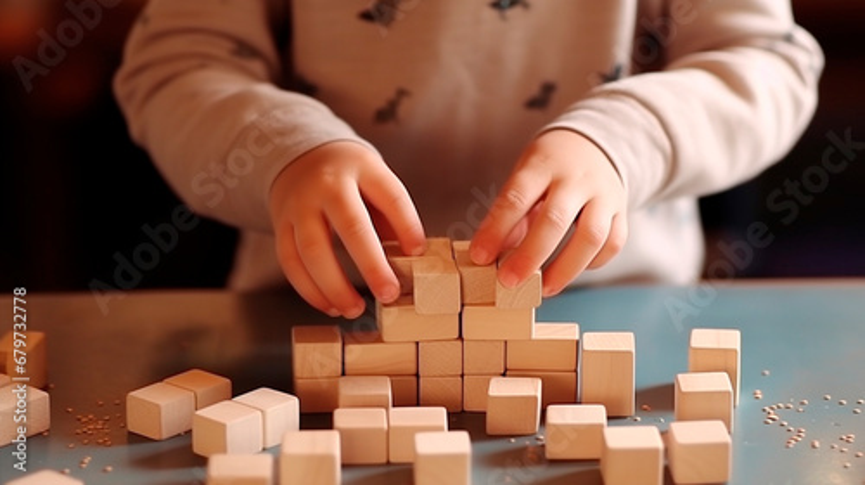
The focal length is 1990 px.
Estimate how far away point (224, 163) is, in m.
1.337
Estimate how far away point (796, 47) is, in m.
1.470
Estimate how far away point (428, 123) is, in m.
1.444
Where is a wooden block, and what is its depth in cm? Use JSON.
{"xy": [608, 371], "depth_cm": 116.8}
